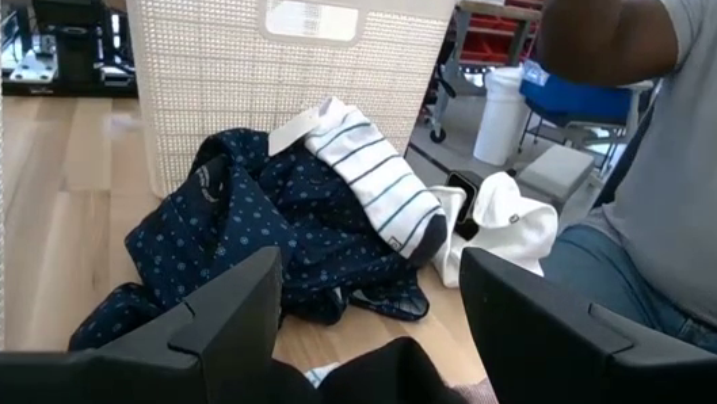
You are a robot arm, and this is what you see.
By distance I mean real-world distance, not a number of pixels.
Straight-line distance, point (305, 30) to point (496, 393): 384 millimeters.
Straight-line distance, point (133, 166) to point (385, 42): 307 millimeters.
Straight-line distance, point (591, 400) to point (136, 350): 63 millimeters.
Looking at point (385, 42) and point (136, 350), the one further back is point (385, 42).
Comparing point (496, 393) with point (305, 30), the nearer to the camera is point (496, 393).
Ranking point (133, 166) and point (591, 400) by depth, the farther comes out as point (133, 166).
